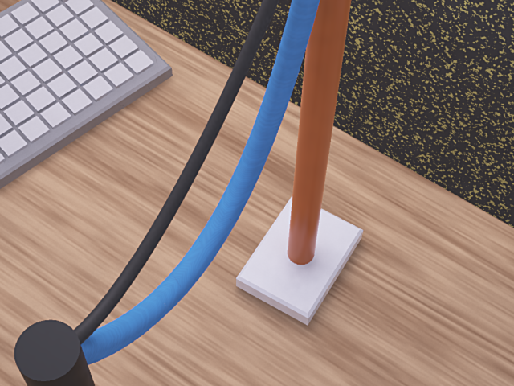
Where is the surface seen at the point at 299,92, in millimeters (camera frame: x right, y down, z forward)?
(46, -110, 1064)

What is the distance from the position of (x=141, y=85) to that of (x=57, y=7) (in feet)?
0.330

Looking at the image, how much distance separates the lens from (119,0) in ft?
3.777

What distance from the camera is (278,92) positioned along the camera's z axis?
0.431 meters

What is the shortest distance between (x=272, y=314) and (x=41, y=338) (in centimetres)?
32.2

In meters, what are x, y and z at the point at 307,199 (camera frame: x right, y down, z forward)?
(0.030, 0.004, 0.577)

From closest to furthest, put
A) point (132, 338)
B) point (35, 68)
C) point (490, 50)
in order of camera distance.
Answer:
point (132, 338), point (35, 68), point (490, 50)

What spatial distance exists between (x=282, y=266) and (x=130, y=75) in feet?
0.634

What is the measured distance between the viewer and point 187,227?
679 mm

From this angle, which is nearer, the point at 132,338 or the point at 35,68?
the point at 132,338

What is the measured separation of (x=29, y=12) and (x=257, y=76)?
0.380m

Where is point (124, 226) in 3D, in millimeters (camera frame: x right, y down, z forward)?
(-93, 23, 679)

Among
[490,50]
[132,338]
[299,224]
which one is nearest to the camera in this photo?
[132,338]

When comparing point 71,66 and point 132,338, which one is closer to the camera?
point 132,338

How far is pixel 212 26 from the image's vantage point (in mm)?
1073

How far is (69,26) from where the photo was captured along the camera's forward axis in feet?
2.461

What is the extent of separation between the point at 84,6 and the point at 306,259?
0.279 m

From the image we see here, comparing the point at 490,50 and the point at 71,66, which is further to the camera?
the point at 490,50

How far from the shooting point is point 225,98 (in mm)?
377

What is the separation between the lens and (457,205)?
69.2 cm

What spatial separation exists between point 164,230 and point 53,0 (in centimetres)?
43.9

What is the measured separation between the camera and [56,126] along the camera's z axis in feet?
2.307

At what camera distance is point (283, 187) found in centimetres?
69.7
